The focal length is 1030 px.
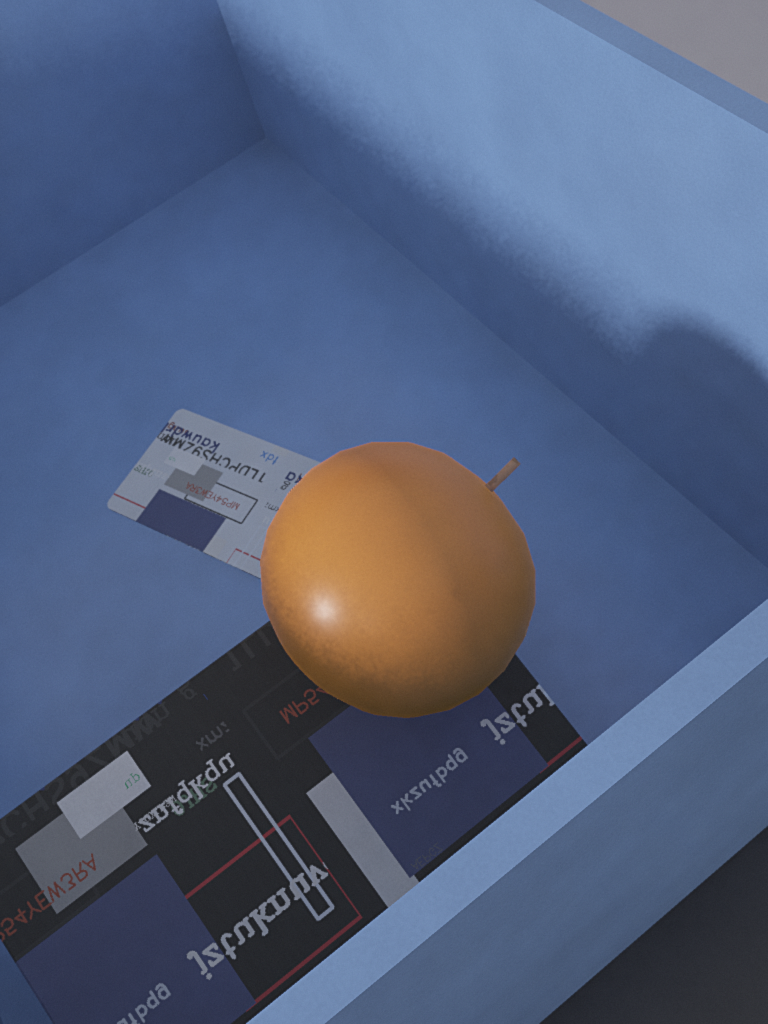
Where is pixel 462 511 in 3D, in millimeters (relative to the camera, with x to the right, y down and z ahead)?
(18, 0, 241)

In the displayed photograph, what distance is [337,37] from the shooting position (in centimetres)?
37.8

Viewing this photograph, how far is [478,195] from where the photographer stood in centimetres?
36.0

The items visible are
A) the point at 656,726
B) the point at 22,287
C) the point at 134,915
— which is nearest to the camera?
the point at 656,726

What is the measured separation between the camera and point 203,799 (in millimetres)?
287

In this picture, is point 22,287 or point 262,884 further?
point 22,287

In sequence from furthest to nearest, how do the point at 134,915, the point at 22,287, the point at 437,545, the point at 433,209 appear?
the point at 22,287 > the point at 433,209 > the point at 134,915 > the point at 437,545

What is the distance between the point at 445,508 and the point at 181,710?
0.352ft

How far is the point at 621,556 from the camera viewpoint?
1.191 feet

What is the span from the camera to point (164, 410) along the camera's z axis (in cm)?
44.1

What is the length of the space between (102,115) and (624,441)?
27.7cm

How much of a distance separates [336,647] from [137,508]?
0.20 metres

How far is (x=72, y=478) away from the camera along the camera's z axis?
0.43 meters

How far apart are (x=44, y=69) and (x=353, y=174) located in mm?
137

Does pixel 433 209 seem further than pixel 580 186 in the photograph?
Yes

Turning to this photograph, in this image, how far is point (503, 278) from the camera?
0.39 metres

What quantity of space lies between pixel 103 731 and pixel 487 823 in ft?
0.50

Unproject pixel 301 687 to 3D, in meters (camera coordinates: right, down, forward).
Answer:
(-0.024, 0.051, 0.296)

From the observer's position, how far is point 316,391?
1.411 ft

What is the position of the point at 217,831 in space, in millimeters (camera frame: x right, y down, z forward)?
(-46, 89, 285)

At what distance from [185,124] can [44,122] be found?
69 mm

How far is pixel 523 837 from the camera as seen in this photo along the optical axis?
6.18 inches
